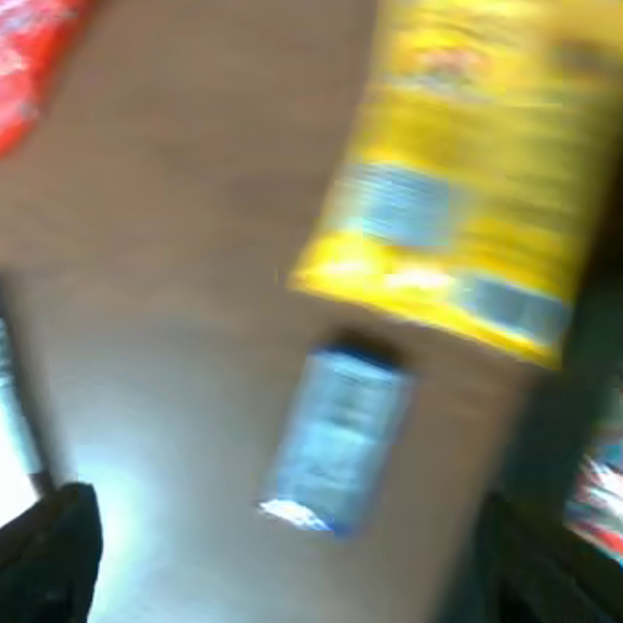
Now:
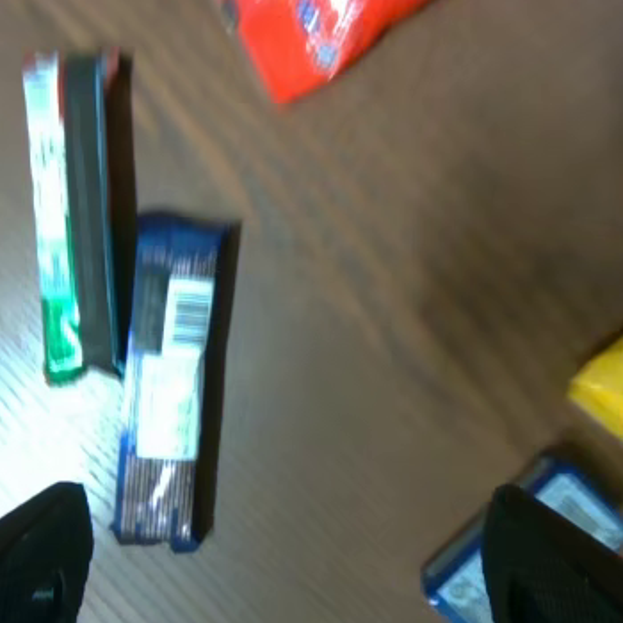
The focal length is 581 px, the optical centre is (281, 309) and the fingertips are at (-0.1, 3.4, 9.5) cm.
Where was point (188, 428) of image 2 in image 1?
[23, 444]
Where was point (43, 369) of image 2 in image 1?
out of view
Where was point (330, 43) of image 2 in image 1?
[5, 103]
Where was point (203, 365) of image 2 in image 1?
[16, 386]
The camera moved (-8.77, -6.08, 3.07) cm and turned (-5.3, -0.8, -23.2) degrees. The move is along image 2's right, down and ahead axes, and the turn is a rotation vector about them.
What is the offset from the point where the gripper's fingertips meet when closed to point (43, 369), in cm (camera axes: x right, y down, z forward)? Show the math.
Match in image 1: out of view, so can't triangulate
Depth: about 23.9 cm
Right of the camera = (x - centre x) * depth / focal length = (43 - 281) * 23.9 / 581 = -9.8 cm
Down from the camera = (y - centre y) * depth / focal length = (369 - 309) * 23.9 / 581 = 2.5 cm
Offset = (right, down, depth) - fingertips = (-9.8, 2.5, 23.9) - (-0.1, 3.4, 9.5) = (-9.7, -0.9, 14.4) cm
Between the fingers? no
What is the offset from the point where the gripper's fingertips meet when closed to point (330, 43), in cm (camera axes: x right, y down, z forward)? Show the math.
Match in image 1: (5, 103)
Lens distortion: small
Corrected for the turn = (5, 103) rotated by (5.3, 0.8, 23.2) degrees = (120, -53)
Parallax in x = 120 - 330 = -210 px
Pixels from centre = 120 - 281 = -161 px
Depth = (focal length * move right - pixels from centre * move ahead) / parallax = (581 * (-8.77) - (-161) * 3.07) / (-210) = (-5095.37 - (-494.27)) / (-210) = -4601.1 / (-210) = 21.9 cm
Right of the camera = (x - centre x) * depth / focal length = (330 - 281) * 21.9 / 581 = 1.8 cm
Down from the camera = (y - centre y) * depth / focal length = (43 - 309) * 21.9 / 581 = -10.0 cm
Offset = (right, down, depth) - fingertips = (1.8, -10.0, 21.9) - (-0.1, 3.4, 9.5) = (1.9, -13.4, 12.4) cm
Between the fingers? no
